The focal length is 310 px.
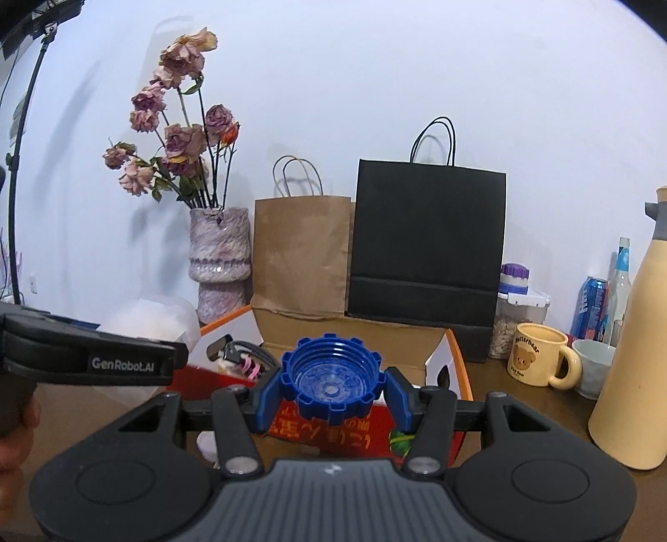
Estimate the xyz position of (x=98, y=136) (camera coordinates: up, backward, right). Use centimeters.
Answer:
(57.3, -72.3, -82.2)

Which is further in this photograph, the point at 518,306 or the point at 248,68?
the point at 248,68

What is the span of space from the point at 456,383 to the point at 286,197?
0.470 metres

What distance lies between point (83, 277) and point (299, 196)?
92.0cm

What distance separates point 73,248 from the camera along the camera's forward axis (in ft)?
2.802

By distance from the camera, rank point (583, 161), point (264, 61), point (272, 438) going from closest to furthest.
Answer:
point (272, 438)
point (583, 161)
point (264, 61)

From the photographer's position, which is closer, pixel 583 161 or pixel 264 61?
pixel 583 161

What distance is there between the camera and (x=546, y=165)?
0.498 meters

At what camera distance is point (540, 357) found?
39.9 centimetres

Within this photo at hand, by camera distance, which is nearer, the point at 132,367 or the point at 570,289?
the point at 132,367

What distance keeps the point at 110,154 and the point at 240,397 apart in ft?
2.398

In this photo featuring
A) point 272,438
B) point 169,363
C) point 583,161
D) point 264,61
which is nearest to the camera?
point 169,363

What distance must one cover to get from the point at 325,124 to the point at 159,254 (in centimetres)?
55.8

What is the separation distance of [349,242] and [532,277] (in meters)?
0.400

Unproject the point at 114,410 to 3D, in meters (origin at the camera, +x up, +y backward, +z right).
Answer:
(-0.137, -0.297, -0.275)

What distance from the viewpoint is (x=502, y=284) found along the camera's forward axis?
488mm

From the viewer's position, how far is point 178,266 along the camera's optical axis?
2.458 feet

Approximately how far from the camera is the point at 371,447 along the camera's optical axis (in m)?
0.269

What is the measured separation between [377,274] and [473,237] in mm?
177

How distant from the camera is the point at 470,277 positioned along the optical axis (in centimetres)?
48.3

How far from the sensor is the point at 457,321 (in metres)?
0.505

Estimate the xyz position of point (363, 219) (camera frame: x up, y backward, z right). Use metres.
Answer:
(0.137, -0.508, 0.049)

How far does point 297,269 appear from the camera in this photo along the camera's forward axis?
0.597 metres
